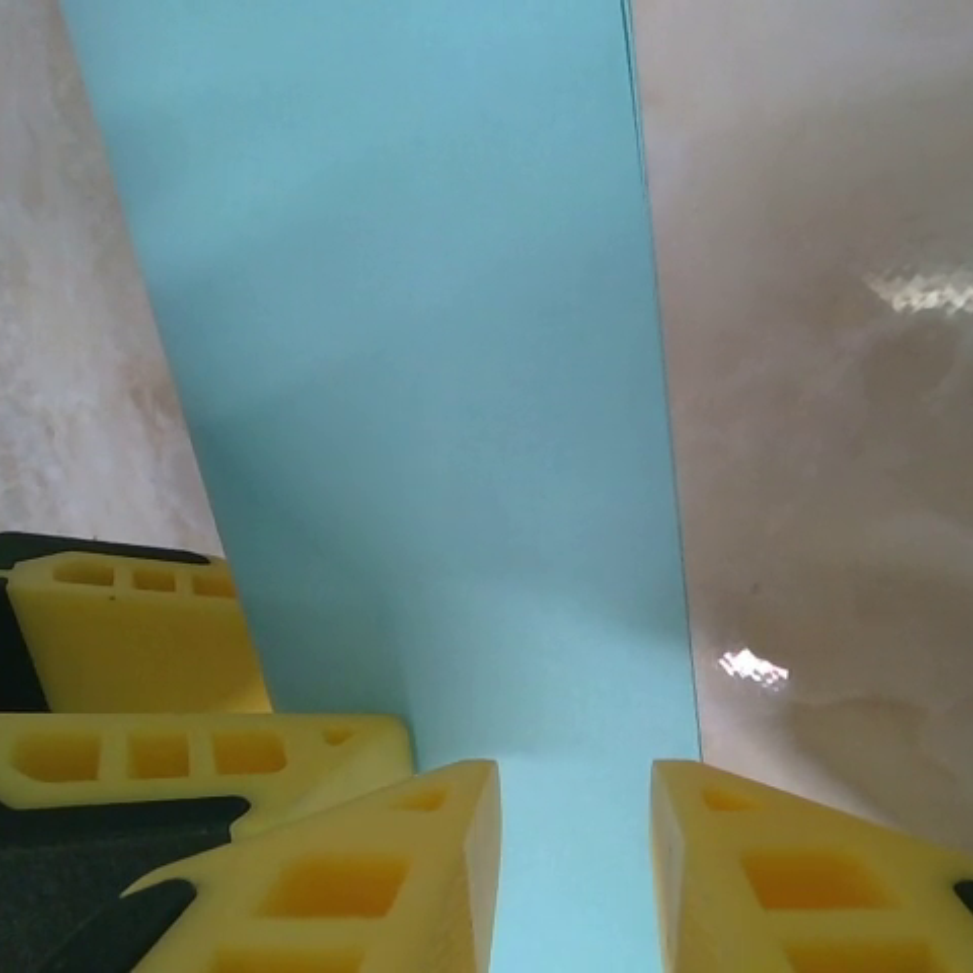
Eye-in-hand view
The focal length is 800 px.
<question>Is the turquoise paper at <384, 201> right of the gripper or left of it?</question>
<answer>Confirmed: left.</answer>
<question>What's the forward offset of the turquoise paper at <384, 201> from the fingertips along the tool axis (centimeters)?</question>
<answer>Roughly 4.1 cm.</answer>
